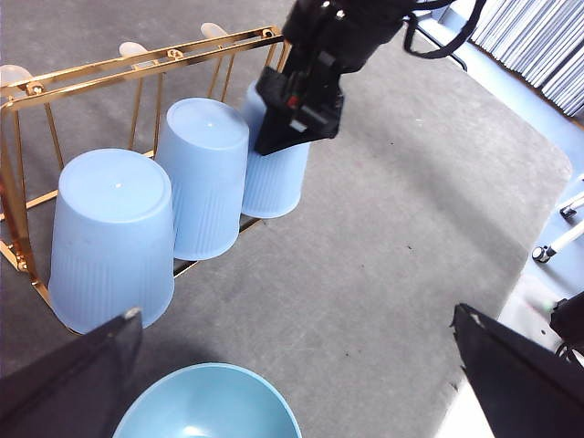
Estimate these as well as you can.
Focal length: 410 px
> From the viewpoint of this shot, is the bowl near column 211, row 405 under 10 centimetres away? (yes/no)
no
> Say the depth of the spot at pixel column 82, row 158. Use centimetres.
23.2 centimetres
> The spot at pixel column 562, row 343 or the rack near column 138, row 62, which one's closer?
the rack near column 138, row 62
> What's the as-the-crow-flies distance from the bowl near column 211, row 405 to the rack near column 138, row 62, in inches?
9.4 inches
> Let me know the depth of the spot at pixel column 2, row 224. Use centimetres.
34.3 centimetres
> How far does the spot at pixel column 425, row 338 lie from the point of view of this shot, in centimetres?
43.2 centimetres
